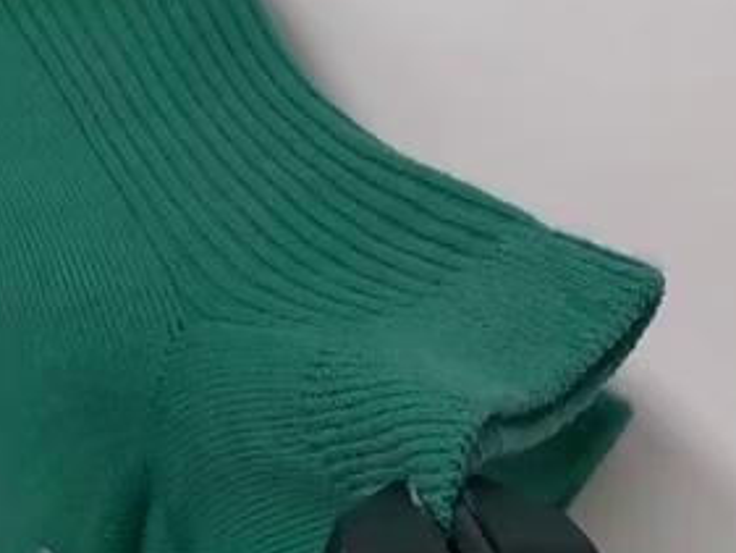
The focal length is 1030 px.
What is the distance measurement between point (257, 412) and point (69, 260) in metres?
0.059

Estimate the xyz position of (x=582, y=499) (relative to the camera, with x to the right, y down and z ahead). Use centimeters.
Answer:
(3.5, 3.7, 16.6)

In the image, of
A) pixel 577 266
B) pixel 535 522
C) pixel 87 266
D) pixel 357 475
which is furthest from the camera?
pixel 87 266

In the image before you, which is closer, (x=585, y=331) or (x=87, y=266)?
(x=585, y=331)

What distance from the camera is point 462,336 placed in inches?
5.18

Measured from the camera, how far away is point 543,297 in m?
0.130

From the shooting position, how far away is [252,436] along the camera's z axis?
0.416ft

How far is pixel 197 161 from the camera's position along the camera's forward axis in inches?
6.83

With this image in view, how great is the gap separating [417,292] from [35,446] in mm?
65

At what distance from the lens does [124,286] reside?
0.538ft

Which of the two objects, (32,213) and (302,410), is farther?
(32,213)

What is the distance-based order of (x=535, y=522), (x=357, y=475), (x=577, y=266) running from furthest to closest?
1. (x=577, y=266)
2. (x=357, y=475)
3. (x=535, y=522)

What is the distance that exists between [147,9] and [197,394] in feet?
0.258

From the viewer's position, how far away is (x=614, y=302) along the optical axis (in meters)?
0.121

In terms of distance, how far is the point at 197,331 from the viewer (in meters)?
0.155

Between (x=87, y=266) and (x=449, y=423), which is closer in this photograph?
(x=449, y=423)

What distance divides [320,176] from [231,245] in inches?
0.70

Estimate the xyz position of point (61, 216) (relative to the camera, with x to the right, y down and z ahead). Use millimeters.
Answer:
(-52, -10, 175)

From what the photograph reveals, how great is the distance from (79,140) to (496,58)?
85 millimetres

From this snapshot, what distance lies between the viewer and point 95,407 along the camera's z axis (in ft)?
0.510

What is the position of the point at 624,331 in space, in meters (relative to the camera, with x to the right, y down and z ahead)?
(0.030, 0.007, 0.119)

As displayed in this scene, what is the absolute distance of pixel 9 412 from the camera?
0.163m

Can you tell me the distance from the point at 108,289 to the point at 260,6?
58mm
